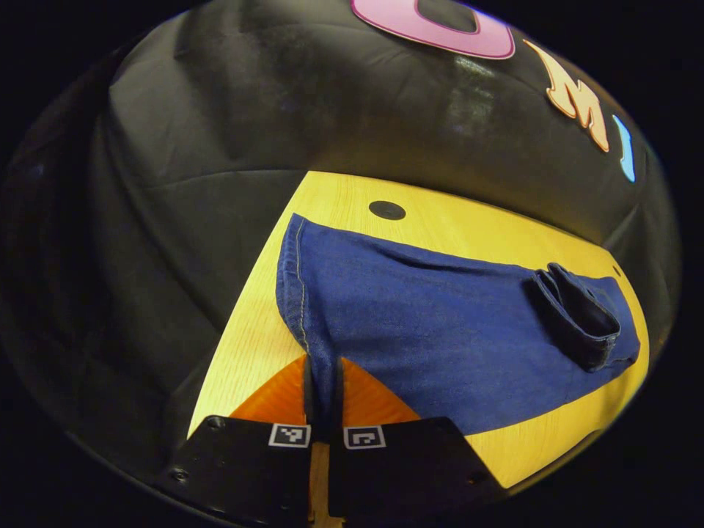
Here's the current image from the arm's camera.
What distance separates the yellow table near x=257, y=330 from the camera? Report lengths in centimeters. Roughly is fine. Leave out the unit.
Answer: 14
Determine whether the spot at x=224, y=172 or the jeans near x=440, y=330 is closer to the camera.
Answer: jeans near x=440, y=330
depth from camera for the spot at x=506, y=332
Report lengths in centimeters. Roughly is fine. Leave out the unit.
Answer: 17
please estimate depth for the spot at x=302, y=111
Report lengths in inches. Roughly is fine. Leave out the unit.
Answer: 9
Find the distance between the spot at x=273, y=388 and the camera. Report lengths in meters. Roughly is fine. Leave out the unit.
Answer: 0.09
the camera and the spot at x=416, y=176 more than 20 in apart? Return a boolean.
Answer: false
